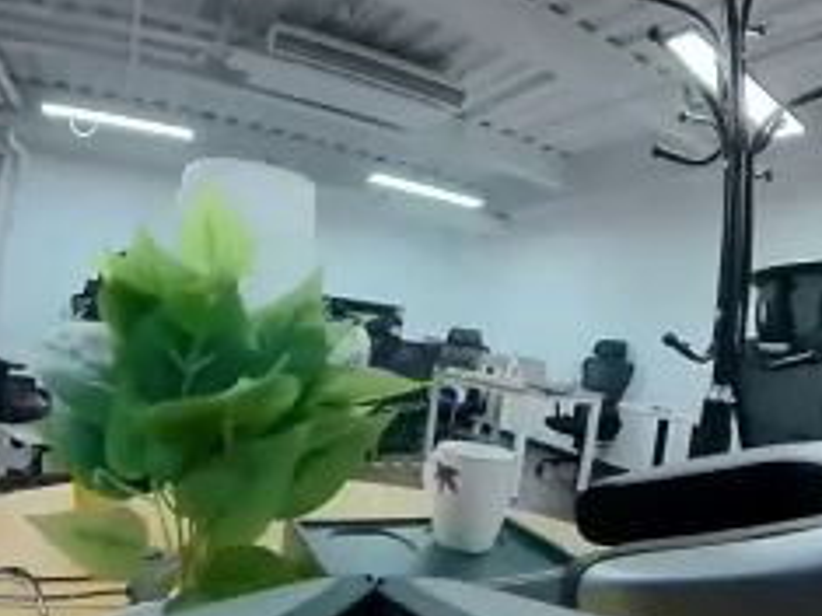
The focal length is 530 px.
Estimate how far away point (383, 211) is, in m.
4.98
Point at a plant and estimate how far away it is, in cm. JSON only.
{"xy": [222, 411], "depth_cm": 18.5}
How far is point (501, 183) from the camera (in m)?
4.94
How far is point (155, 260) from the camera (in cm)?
19.2
